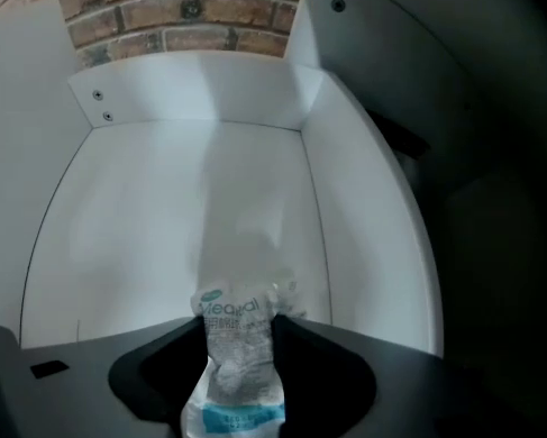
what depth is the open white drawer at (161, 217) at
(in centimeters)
12.2 cm

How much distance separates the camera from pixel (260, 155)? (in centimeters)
17.7 cm

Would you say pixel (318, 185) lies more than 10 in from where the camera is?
No

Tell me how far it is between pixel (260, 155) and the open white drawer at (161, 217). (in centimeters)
11.6 cm

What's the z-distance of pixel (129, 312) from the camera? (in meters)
0.086 m

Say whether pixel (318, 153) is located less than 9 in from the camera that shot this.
Yes

